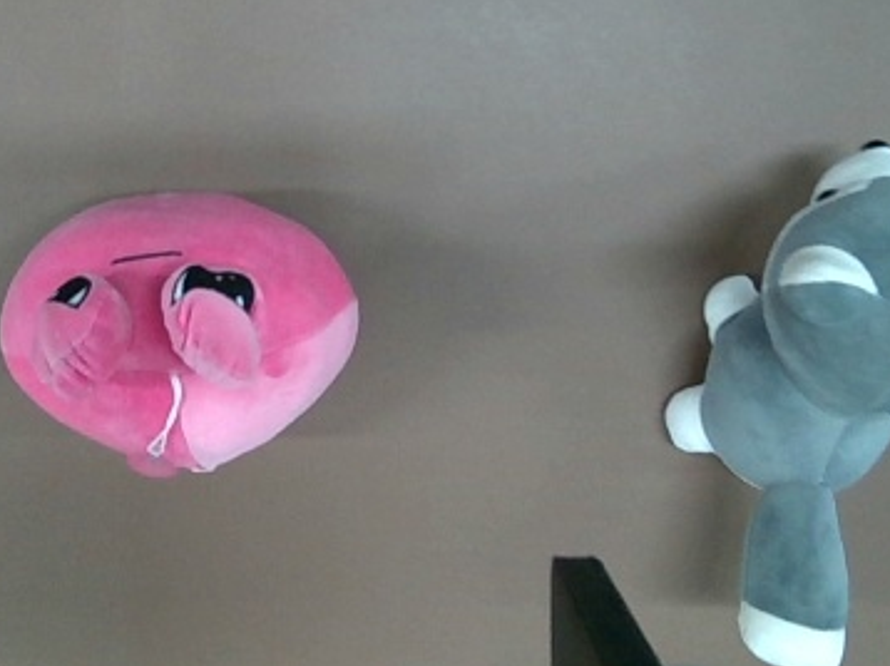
I need to move sideways to line up with the pink toy located at [185, 326], and the move is 1.9 in to the left.
I need to move sideways to line up with the grey-and-white husky located at [851, 349], and the move is 10.0 in to the right.
Moving straight along its axis, the tool tip reaches the level of the pink toy located at [185, 326] after 9.7 in.
Measured along the approach axis, the fingertips are short of the grey-and-white husky located at [851, 349] by 10.8 in.
